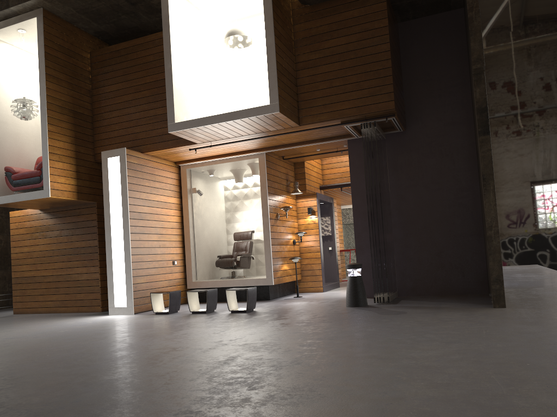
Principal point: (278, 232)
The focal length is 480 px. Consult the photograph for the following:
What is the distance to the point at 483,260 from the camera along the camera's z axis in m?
8.33

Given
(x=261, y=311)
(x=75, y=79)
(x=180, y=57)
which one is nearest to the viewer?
(x=261, y=311)

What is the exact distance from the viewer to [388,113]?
775 cm

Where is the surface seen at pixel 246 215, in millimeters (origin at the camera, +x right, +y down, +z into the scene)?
(-788, -408, 11732)

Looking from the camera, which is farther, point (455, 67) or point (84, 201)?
point (84, 201)

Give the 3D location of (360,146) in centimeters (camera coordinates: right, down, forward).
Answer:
(157, -165, 918)

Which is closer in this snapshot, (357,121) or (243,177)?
(357,121)

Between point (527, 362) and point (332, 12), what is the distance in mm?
6531

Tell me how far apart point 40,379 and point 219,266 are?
6959 millimetres

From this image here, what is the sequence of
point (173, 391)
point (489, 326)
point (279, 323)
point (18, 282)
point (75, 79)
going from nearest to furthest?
point (173, 391), point (489, 326), point (279, 323), point (75, 79), point (18, 282)

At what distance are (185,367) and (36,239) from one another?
784 cm

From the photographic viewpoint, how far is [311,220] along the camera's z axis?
11181 millimetres

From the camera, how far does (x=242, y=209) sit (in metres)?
11.8

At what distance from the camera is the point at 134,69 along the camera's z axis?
949 cm

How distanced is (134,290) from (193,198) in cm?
267

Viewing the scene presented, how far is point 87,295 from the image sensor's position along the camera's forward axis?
32.1 feet

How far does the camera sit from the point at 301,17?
8188 millimetres

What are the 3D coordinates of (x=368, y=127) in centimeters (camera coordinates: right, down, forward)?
(150, -174, 801)

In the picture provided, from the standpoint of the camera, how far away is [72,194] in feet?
30.1

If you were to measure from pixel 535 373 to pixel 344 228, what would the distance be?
1634 centimetres

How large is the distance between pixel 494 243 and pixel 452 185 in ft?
7.64

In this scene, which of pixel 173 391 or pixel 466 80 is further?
pixel 466 80

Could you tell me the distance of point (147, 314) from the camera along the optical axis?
8690mm
